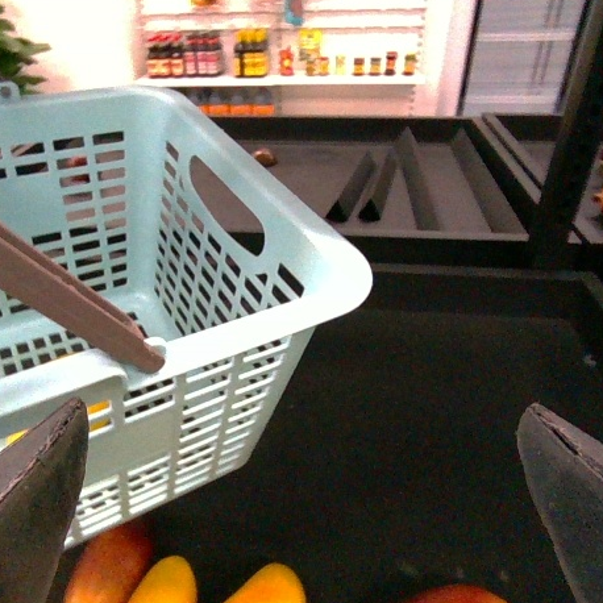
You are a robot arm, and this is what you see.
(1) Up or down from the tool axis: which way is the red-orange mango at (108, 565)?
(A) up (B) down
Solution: (B) down
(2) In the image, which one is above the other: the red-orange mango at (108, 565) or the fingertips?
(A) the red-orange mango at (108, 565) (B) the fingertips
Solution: (B) the fingertips
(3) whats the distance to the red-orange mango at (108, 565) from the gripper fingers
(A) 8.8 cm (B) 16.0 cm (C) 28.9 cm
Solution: (C) 28.9 cm
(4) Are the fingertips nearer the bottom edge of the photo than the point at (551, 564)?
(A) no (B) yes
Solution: (A) no
